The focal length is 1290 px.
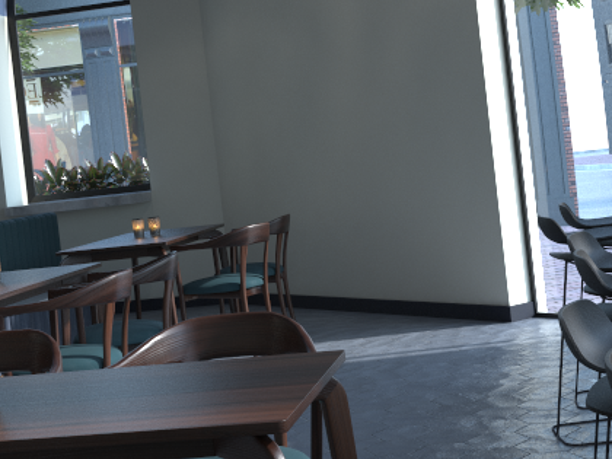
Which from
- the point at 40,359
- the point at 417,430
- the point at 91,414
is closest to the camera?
the point at 91,414

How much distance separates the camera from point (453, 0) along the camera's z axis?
8.11 m

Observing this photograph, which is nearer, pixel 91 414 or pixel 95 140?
pixel 91 414

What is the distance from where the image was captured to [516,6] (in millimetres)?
7965

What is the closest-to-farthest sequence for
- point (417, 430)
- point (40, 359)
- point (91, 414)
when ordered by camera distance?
point (91, 414), point (40, 359), point (417, 430)

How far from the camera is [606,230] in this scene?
16.7ft

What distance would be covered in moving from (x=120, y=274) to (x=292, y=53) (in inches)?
184

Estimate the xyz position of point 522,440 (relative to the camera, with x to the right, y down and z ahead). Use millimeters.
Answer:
(829, 808, 5016)

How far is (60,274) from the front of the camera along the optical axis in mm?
5952

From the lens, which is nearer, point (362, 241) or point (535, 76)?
point (535, 76)

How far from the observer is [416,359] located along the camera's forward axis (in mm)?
7100

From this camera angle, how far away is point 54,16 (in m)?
11.4

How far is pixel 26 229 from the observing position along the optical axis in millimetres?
9033

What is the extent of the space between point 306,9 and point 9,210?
3209 millimetres

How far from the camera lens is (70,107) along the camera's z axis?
11423 millimetres

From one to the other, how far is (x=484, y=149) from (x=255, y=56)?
2634 millimetres

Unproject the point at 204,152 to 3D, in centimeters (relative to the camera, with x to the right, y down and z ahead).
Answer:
(-84, -64, 1073)

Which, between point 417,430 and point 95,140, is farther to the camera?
point 95,140

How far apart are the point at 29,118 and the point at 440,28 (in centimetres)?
467

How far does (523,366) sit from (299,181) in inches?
141

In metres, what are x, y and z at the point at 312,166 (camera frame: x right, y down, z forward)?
(0.05, -0.47, 9.60)

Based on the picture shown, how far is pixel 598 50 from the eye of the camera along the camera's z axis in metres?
7.47

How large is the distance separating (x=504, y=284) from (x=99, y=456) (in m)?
5.90
